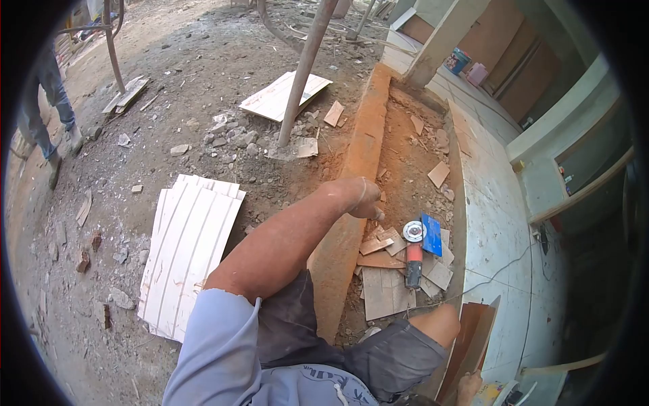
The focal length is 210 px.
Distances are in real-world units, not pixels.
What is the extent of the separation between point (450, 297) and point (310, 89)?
1.255 metres

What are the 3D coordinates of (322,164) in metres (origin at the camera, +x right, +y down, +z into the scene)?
(-0.010, -0.181, 0.868)

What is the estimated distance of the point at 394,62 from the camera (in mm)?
1591

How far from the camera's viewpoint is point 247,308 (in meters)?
0.212

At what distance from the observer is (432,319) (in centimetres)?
40.5

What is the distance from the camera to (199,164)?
2.446 ft

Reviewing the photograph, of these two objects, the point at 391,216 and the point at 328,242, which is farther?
the point at 391,216

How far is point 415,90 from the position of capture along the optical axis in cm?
130.0

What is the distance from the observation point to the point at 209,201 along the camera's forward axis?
0.591 m

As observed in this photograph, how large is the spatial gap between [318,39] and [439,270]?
0.987 metres

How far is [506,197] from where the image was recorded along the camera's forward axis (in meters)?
1.108

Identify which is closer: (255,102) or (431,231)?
(431,231)

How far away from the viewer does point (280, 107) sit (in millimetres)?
856

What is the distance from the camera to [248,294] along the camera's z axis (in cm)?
23.2

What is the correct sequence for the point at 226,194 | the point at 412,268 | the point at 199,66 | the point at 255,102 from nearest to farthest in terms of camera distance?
the point at 226,194
the point at 412,268
the point at 255,102
the point at 199,66

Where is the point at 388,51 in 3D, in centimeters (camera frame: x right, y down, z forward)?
(64.6, -157.5, 158.6)

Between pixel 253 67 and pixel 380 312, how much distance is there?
1.582m

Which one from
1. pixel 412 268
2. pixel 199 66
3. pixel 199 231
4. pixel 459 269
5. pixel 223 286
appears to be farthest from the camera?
pixel 199 66

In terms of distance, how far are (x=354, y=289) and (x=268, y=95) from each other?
96.1 cm

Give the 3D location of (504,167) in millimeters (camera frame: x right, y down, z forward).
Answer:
(1613, -356, 1313)

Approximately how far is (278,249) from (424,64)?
159.1cm

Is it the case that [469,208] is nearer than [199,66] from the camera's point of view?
Yes

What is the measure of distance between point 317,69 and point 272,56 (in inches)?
14.61
